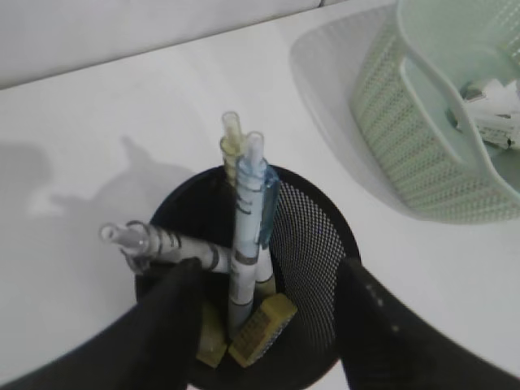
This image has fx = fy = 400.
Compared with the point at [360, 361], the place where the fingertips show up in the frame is higher.
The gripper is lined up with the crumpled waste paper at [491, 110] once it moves 6.8 inches right and 0.6 inches up.
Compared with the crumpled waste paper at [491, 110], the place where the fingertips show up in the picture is lower.
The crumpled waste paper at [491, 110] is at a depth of 12.1 inches.
